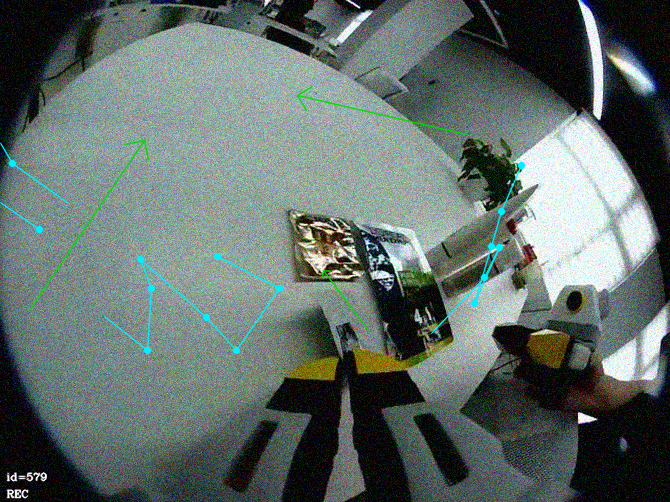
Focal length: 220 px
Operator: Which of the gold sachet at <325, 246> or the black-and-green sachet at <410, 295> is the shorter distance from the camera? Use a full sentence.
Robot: Comparing the gold sachet at <325, 246> with the black-and-green sachet at <410, 295>, the nearer to the camera is the gold sachet.
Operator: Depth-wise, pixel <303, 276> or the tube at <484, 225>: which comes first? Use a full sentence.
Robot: Between pixel <303, 276> and the tube at <484, 225>, the one more in the foreground is pixel <303, 276>.
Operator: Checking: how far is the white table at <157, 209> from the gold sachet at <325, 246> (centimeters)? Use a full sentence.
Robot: distance from the white table at <157, 209> to the gold sachet at <325, 246> is roughly 13.8 centimetres
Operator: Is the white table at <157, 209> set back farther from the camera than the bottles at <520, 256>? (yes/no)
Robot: No
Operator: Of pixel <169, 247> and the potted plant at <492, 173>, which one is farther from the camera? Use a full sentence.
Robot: Of the pair the potted plant at <492, 173> and pixel <169, 247>, the one farther out is the potted plant at <492, 173>.
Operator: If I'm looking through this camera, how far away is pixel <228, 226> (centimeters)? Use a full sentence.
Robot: Pixel <228, 226> sits 14.3 centimetres from the camera.
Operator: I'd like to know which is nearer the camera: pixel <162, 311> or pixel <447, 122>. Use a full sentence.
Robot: Out of pixel <162, 311> and pixel <447, 122>, closest to the camera is pixel <162, 311>.
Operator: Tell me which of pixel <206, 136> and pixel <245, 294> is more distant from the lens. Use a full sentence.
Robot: Out of pixel <206, 136> and pixel <245, 294>, the one further from the camera is pixel <206, 136>.
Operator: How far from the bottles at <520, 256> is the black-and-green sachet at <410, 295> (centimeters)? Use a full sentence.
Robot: From the black-and-green sachet at <410, 295> to the bottles at <520, 256> it is 15.6 centimetres.
